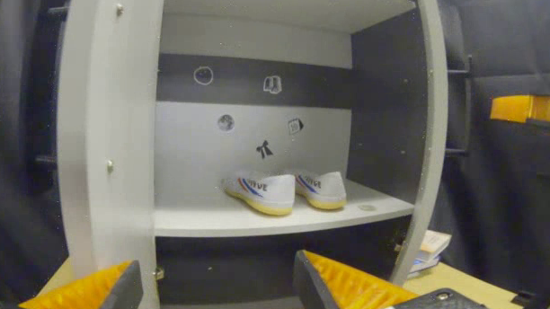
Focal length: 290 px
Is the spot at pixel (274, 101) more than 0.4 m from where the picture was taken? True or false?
true
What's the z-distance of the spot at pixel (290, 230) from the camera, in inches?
18.8
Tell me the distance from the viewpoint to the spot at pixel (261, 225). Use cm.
46.8
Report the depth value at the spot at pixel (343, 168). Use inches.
32.3
